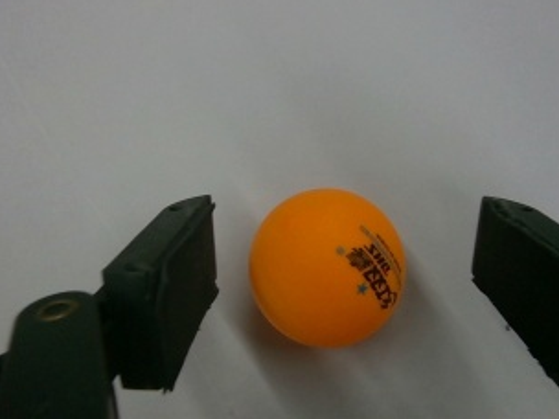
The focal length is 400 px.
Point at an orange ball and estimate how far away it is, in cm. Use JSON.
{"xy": [328, 265], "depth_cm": 8.5}
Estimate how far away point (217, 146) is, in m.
0.135
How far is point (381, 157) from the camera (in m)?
0.137
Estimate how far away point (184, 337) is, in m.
0.073
